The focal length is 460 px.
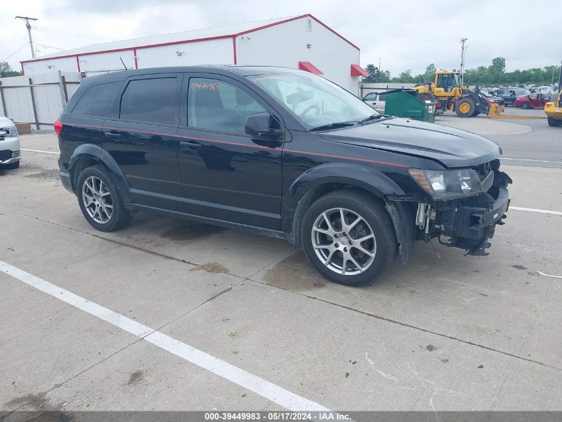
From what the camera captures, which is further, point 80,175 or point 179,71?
point 80,175

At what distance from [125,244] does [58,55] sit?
114ft

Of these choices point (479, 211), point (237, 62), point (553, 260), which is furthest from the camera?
point (237, 62)

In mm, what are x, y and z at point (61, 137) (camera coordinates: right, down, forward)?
(-2767, -926, 5833)

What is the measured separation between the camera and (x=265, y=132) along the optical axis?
13.3 ft

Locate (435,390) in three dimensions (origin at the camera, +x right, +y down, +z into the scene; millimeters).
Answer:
(903, 1046, 2708)

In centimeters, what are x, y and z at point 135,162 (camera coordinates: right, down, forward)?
(-161, -53, 513)

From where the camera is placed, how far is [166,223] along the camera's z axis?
6058mm

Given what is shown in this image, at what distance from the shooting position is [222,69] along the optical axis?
4.56 m

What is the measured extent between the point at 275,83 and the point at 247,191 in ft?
3.57

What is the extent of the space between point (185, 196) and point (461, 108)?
23646mm

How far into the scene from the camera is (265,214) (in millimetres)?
4371

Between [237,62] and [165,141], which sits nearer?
[165,141]

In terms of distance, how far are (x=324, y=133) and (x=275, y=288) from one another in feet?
4.67

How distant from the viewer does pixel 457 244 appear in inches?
152

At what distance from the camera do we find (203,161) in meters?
4.57

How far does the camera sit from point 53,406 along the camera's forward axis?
271 cm

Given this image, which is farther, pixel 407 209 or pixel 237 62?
pixel 237 62

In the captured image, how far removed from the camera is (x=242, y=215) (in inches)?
178

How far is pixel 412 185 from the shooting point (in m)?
3.56

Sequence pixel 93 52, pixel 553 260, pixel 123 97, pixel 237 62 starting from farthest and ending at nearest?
1. pixel 93 52
2. pixel 237 62
3. pixel 123 97
4. pixel 553 260

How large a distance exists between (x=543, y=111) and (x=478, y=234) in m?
31.7

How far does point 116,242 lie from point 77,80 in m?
15.2
